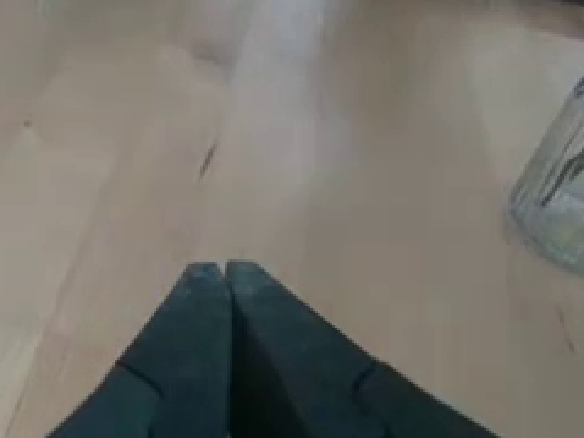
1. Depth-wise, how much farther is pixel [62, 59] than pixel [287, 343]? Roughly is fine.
322 mm
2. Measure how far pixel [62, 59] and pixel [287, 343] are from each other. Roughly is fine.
357 mm
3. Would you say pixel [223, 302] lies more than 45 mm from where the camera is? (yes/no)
Yes
